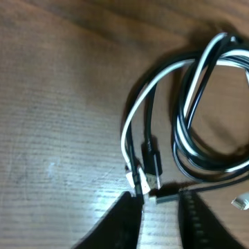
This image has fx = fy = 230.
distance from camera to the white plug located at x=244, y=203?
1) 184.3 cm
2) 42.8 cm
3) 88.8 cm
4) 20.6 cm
4
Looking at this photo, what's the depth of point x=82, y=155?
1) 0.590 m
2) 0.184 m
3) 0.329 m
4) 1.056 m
2
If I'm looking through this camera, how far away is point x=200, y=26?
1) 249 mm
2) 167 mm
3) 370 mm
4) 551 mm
2
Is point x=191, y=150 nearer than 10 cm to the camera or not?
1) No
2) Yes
1
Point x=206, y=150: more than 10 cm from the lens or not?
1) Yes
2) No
1
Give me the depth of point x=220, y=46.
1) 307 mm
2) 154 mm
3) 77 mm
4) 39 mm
2
